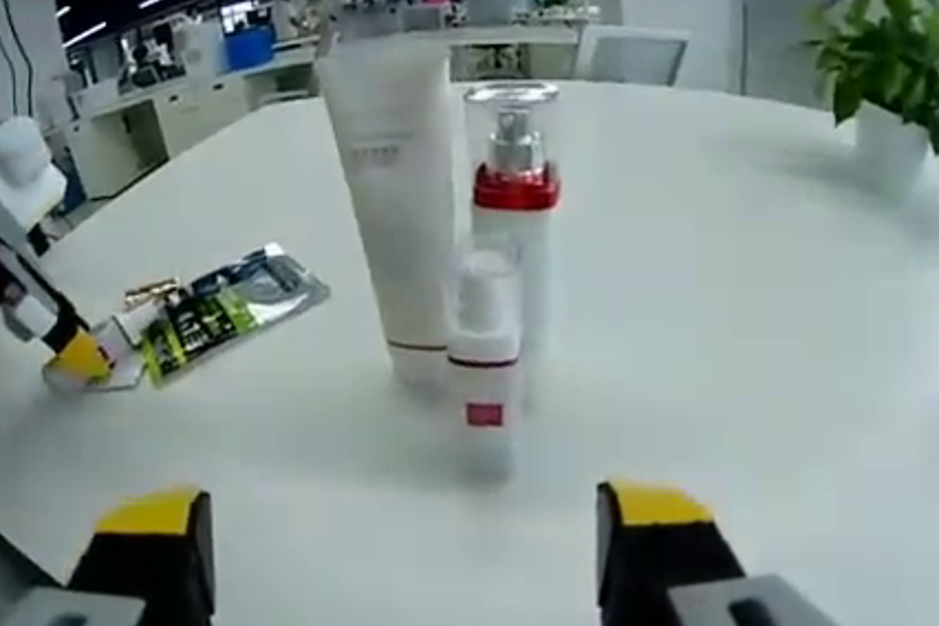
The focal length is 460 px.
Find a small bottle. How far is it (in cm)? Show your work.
Pixel: (483, 340)
Edge pixels: (448, 362), (519, 362)
Size in the image = 519 - 448 = 71 px
True size ~ 2.7 cm
Distance from the camera = focal length * true size / size in the image = 460 * 2.7 / 71 = 17.5 cm
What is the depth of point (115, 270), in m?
0.482
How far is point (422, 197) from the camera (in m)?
0.208
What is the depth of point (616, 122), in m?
0.685
